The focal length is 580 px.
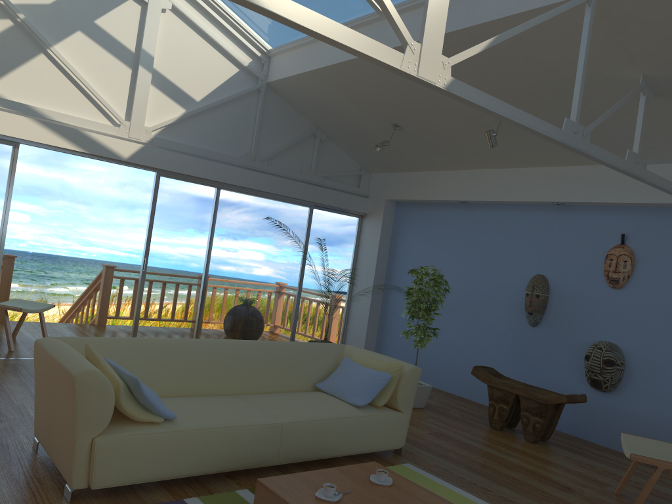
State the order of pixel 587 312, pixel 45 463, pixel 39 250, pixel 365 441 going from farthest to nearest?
pixel 39 250 > pixel 587 312 > pixel 365 441 > pixel 45 463

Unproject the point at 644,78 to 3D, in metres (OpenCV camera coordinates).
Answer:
(2.21, -1.24, 4.17)

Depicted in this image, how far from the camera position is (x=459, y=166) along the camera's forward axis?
21.7 ft

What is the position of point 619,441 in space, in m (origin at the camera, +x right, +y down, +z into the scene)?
(2.52, 1.69, 5.18)

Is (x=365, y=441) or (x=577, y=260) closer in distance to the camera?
(x=365, y=441)

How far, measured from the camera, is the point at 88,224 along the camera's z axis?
38.9ft

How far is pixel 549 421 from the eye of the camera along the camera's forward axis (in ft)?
16.7

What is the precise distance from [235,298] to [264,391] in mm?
2770

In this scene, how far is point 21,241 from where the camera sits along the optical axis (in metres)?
11.2

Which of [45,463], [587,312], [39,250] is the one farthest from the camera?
[39,250]

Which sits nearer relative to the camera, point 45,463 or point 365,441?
point 45,463

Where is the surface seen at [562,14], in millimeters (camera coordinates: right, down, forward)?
(1544, -1624, 3974)

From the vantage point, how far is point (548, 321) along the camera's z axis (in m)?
5.85

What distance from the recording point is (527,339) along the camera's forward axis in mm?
5997

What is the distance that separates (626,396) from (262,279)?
4011 mm

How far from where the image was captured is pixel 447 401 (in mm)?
6189

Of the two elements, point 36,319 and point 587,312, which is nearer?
point 587,312

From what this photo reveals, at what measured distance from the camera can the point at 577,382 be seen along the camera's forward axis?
5.54 meters

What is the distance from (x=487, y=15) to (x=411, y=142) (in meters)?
2.31

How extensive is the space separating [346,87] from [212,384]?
3.56 meters

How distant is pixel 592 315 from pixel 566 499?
2.19m

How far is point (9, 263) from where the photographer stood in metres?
7.04

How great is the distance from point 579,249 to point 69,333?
582 cm
